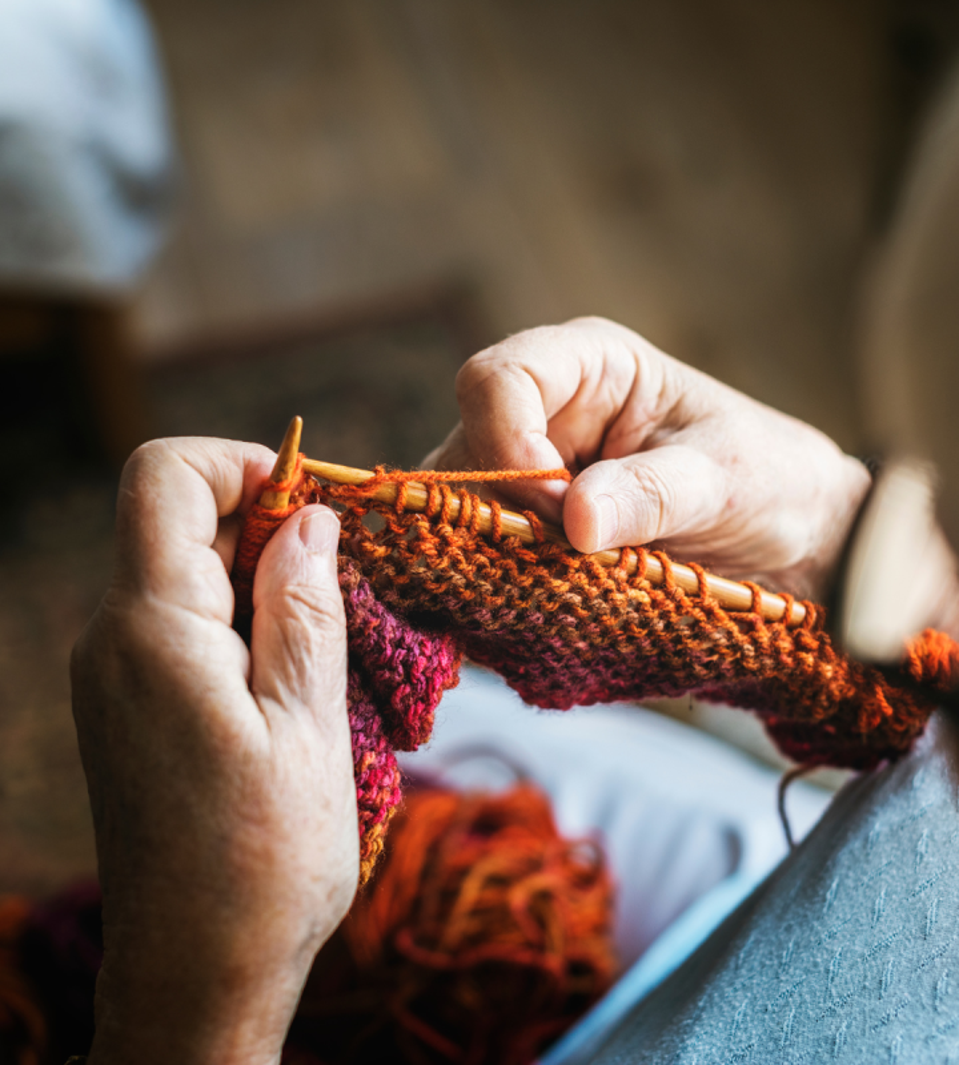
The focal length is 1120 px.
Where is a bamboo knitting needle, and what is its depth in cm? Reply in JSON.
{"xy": [526, 534], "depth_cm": 31.3}
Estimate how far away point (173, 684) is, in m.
0.27
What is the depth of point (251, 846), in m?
0.27
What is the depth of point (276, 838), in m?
0.27
